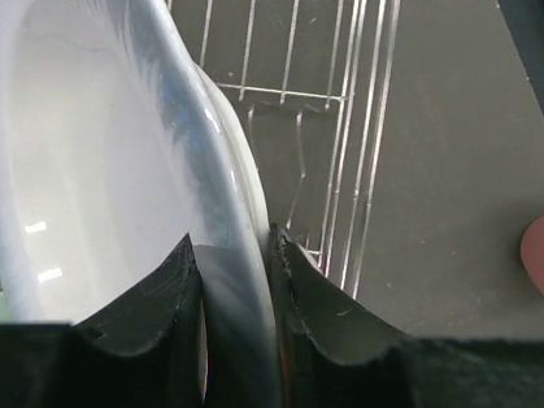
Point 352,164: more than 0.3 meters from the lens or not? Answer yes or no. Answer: yes
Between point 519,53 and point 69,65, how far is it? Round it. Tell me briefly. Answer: The actual distance between point 69,65 and point 519,53 is close to 0.32 meters.
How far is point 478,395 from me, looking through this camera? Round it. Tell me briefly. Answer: Point 478,395 sits 0.03 meters from the camera.
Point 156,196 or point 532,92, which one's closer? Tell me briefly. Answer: Out of point 532,92 and point 156,196, closest to the camera is point 156,196.
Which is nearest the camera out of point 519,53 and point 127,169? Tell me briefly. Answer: For point 519,53 versus point 127,169, closer to the camera is point 127,169.
